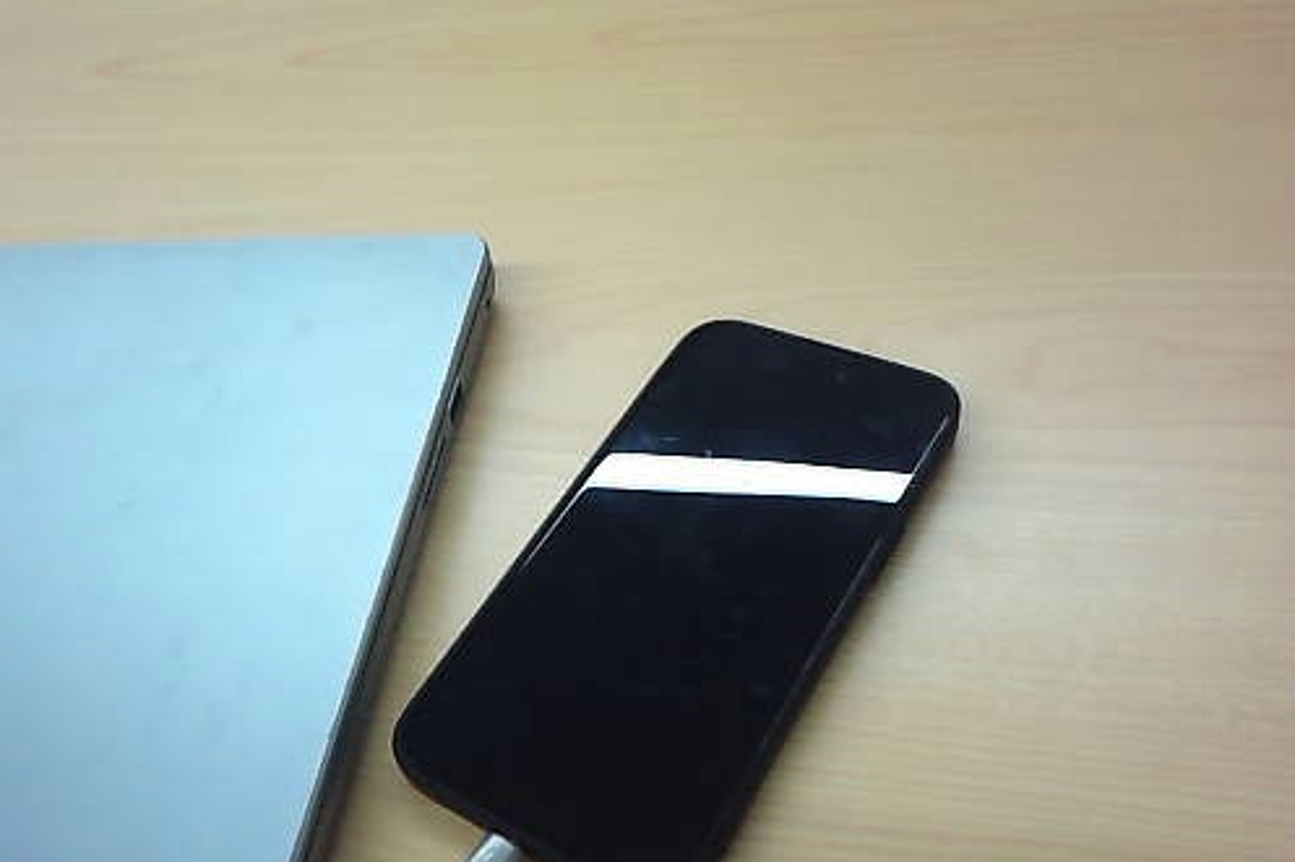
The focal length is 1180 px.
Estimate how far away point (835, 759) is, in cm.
26.4
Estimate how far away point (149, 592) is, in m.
0.309
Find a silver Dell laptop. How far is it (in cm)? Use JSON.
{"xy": [37, 563], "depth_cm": 32.4}
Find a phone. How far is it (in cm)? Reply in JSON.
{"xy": [605, 714], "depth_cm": 27.1}
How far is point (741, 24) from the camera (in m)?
0.475
